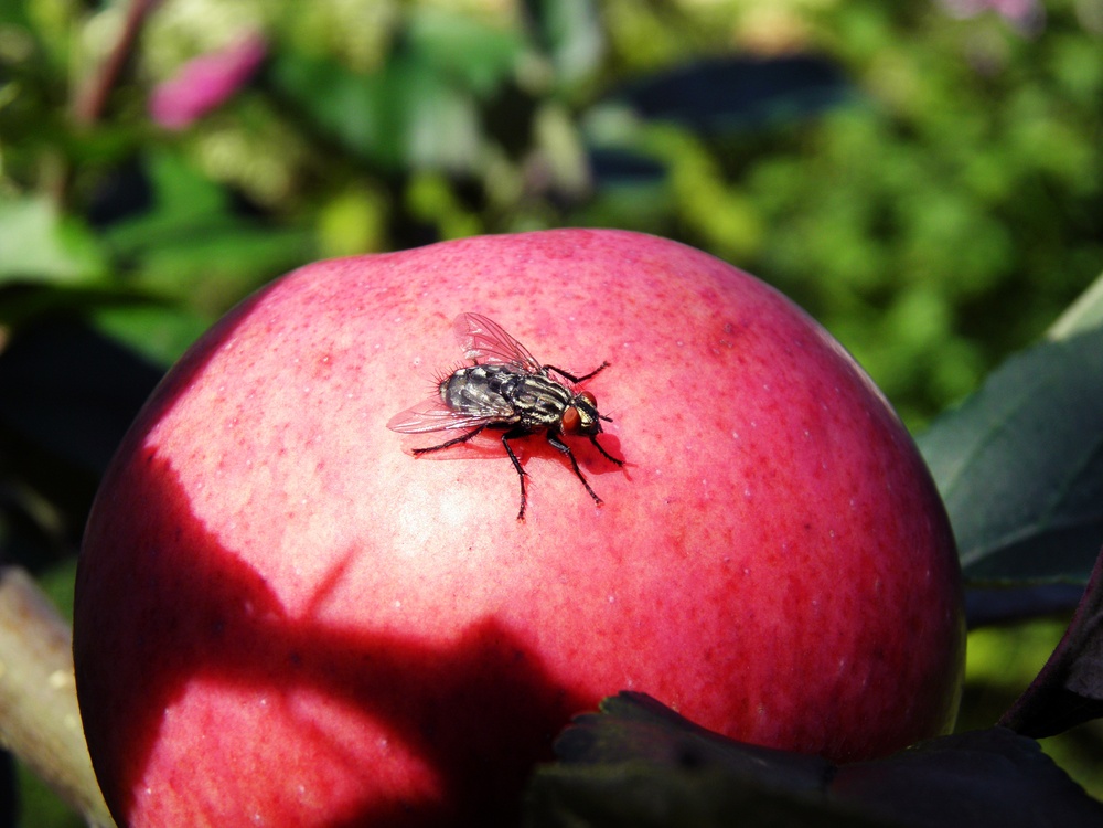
Estimate the distance from the camera to the dark green leaf @ (738, 91). Use m.

0.451

how far away is the surface at (134, 569) from the camera in this shot
Use m.

0.189

What depth does the camera see the surface at (266, 521) at in m?

0.183

From the camera, how far is the surface at (383, 598) in m?

0.179

